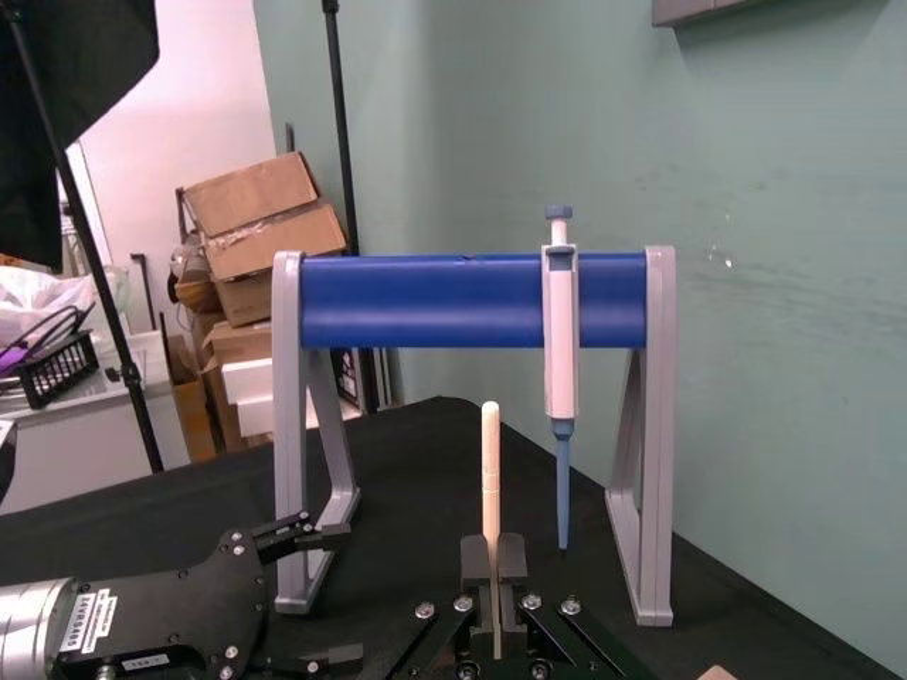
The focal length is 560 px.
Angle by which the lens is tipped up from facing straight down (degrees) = 72
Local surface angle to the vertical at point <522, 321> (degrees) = 13
